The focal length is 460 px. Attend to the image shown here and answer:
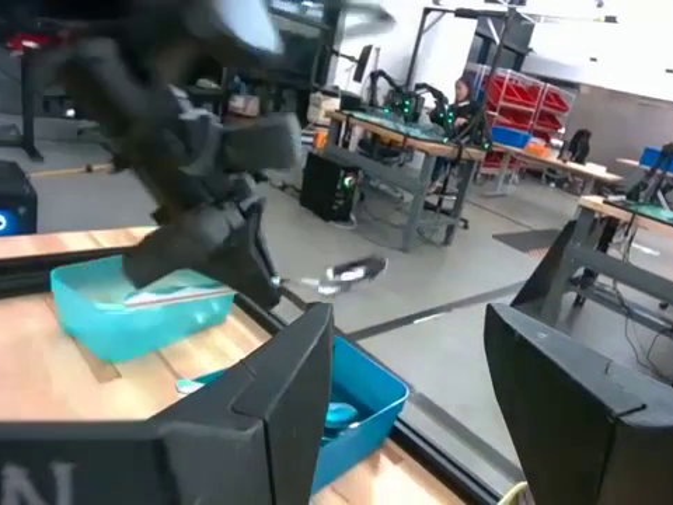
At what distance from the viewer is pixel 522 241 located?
4.391m

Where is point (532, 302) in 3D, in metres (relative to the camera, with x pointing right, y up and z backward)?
(1.324, -0.336, -2.981)

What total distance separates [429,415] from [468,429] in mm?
164

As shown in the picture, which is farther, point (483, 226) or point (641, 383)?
point (483, 226)

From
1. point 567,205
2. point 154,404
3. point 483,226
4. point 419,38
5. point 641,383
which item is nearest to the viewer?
point 641,383

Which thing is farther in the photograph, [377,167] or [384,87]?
[384,87]

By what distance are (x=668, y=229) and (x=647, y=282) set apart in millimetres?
310

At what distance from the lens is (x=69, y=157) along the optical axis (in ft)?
12.585

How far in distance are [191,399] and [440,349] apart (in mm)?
2374

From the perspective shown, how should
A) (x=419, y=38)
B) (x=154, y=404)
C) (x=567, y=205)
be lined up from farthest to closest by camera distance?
(x=567, y=205)
(x=419, y=38)
(x=154, y=404)

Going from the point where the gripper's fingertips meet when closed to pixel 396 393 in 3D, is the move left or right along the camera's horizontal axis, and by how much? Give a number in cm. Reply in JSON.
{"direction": "right", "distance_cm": 4.1}

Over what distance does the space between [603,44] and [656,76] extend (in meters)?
0.661

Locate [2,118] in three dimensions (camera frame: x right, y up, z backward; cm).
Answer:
(-269.3, 108.5, -390.6)

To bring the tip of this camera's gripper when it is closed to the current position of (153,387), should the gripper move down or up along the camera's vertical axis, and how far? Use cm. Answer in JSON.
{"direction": "down", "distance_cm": 12.3}

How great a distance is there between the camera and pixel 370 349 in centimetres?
220.2

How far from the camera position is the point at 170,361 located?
1.758 feet

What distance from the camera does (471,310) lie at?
9.223 ft

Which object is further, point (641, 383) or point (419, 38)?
point (419, 38)

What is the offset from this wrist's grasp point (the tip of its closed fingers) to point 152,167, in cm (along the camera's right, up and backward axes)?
(-13.5, 7.1, -18.9)

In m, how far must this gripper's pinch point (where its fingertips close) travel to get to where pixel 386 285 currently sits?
2.844

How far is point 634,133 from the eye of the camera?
4.612m

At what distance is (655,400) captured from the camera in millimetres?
58

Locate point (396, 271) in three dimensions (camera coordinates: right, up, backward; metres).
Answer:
(0.420, -0.130, -3.157)

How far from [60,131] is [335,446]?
16.255 ft

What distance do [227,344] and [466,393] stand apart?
1686 mm

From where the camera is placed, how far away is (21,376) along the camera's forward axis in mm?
472

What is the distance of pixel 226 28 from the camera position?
24.2 cm
